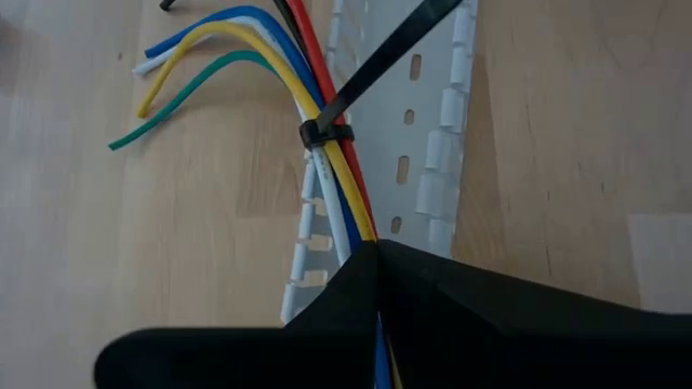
In this image, the depth of the short white slotted channel @ (428, 141) is roughly 0.153 meters.
The actual distance between the spot at (509, 222) and the spot at (331, 256) is close to 0.073 meters.
In this image, the depth of the spot at (514, 168) is roughly 0.139 meters.
In this photo, of the spot at (74, 95) and the black ziptie @ (325, 136), the more distant one is the spot at (74, 95).
The z-distance from the camera to the spot at (643, 31) is 0.132 meters.
